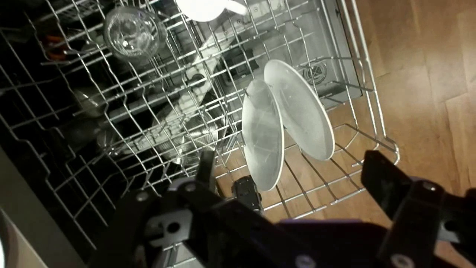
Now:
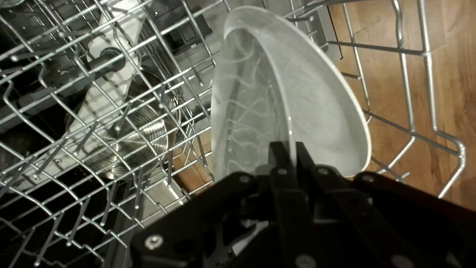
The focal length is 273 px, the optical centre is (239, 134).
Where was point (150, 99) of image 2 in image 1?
[214, 106]
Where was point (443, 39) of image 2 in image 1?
[465, 88]
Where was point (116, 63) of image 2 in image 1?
[201, 82]
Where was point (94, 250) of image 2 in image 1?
hidden
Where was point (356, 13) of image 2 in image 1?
[381, 61]
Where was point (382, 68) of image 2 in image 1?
[405, 109]
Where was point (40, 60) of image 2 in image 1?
[162, 77]
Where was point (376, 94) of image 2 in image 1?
[398, 131]
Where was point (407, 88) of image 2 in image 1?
[370, 112]
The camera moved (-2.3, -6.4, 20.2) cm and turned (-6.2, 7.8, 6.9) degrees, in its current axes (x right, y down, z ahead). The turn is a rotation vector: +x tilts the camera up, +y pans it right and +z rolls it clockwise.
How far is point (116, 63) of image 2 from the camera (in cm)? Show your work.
Match in image 1: (201, 82)
Lens distortion: small
With the camera's turn undone = (201, 82) rotated by (6.2, -7.8, -6.9) degrees = (152, 56)
Disparity in x = 152 − 116 = 36 px
Pixels from centre = 152 − 239 = -87 px
Depth = (focal length × move right − pixels from centre × move ahead) ÷ disparity = (273 × (-2.3) − (-87) × 20.2) ÷ 36 = (-627.9 − (-1757.4)) ÷ 36 = 1129.5 ÷ 36 = 31.4 cm
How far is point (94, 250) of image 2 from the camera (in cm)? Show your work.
Match in image 1: hidden, so can't triangulate
Estimated depth ≈ 40.8 cm
